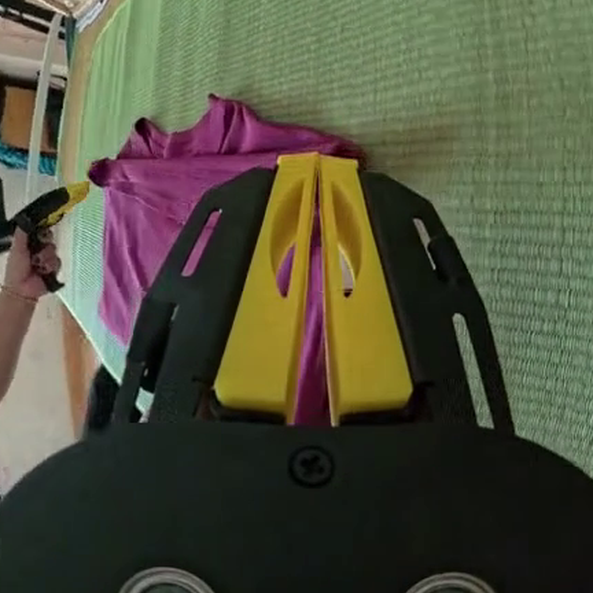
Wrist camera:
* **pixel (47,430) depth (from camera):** 2.76 m
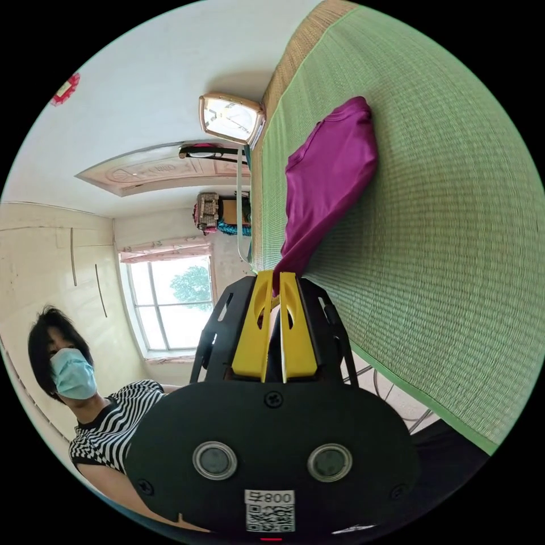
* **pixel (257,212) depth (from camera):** 0.73 m
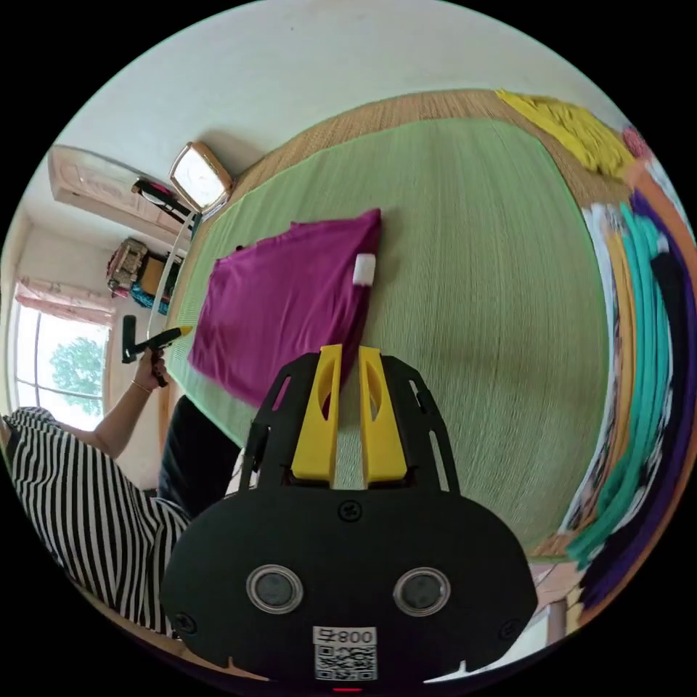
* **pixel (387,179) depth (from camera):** 0.23 m
